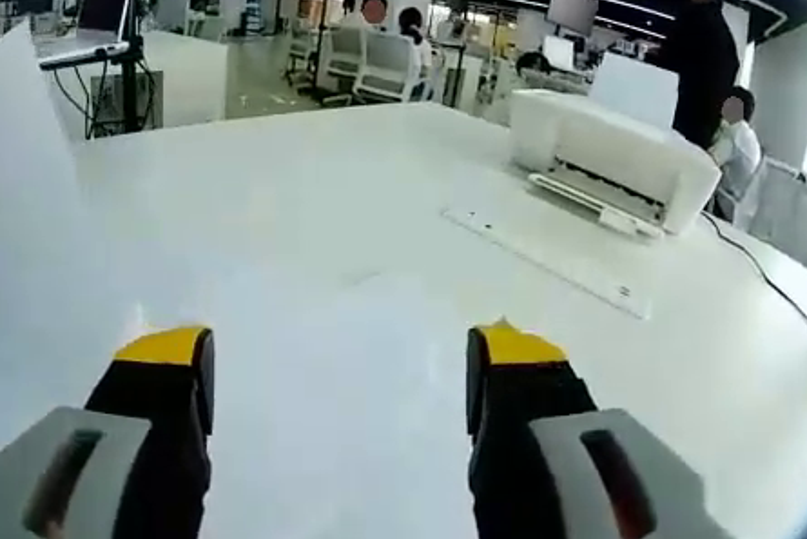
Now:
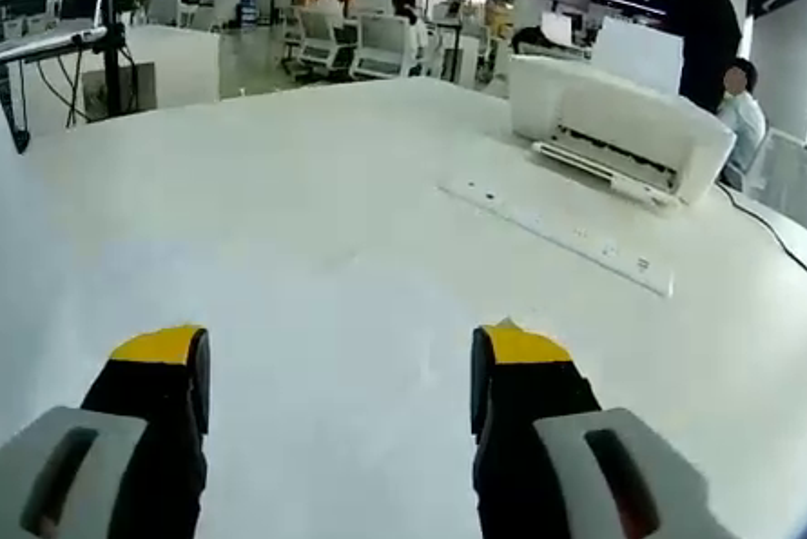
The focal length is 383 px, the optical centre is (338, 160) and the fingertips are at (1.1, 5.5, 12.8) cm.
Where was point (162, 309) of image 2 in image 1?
[177, 315]
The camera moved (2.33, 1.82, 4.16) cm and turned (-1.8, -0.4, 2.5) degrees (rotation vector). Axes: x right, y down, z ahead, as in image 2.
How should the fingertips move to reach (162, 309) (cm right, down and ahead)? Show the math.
Same point in image 1: (177, 315)
Lens distortion: too large to triangulate
Depth: about 22.0 cm
Right of the camera: about -11.7 cm
Down from the camera: about 9.9 cm
Offset = (right, down, depth) - fingertips = (-11.7, 9.9, 22.0) - (1.1, 5.5, 12.8) = (-12.8, 4.4, 9.2) cm
Would closing now pinch that exact spot? no
